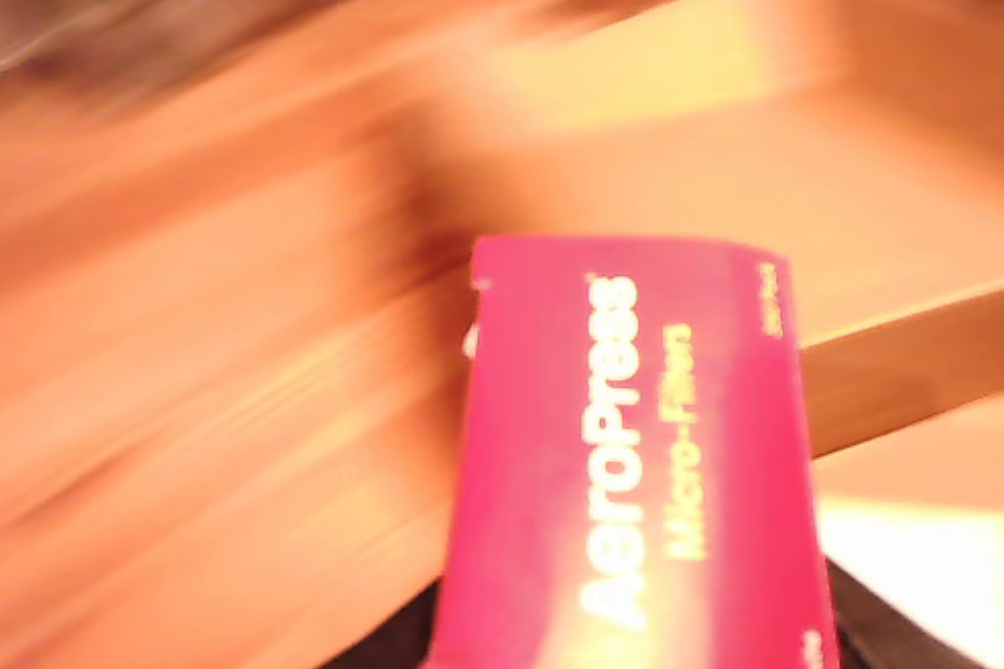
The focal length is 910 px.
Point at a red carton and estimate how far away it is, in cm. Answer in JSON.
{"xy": [631, 665], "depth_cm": 7.9}
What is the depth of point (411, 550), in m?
0.29
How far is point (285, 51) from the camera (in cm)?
46.5
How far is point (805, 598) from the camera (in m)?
0.09
